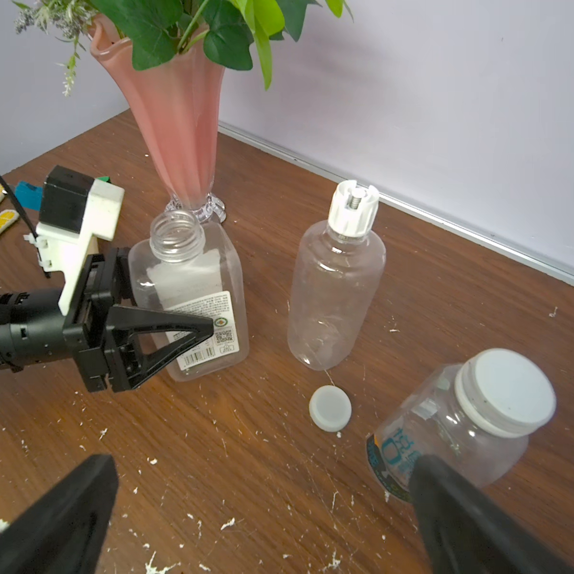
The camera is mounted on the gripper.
### If this photo were mirrored top-to-bottom, would the loose cap at (330, 406) appear on the right or left of the open-necked square bottle at (193, 278)?
right

### To spot the open-necked square bottle at (193, 278) near the end of an edge-to-edge sweep of the photo, should the sweep begin at the left or right edge?
right

### In which direction, rightward or leftward from the camera, would a sideways sweep of the vase bring it into contact with the slim capped bottle at (337, 287)?
rightward

### If a gradient fades the image to black at its top edge, which of the vase or the slim capped bottle at (337, 287) would be dimmed more?
the vase

### With image x growing to the right, if the target is the vase and the gripper is at the slim capped bottle at (337, 287), is the error (target x minus gripper x) positive or negative?
negative

### Treated as a south-up map, would the vase lie to the south of the loose cap at (330, 406)?
yes

